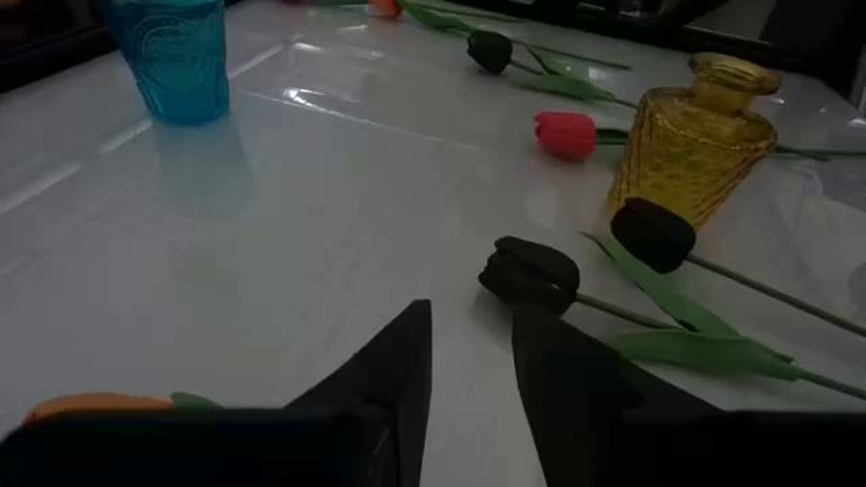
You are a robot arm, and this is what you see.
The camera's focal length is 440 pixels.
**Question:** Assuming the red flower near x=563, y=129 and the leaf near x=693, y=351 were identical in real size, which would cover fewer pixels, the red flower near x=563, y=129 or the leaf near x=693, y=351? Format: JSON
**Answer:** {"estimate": "the red flower"}

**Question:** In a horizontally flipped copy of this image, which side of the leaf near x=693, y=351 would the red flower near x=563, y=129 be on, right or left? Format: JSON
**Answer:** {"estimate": "right"}

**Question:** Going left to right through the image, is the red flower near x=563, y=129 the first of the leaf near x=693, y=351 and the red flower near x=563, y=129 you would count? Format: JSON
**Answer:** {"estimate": "yes"}

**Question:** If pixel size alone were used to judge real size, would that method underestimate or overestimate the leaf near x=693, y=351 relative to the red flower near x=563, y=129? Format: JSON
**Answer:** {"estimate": "overestimate"}

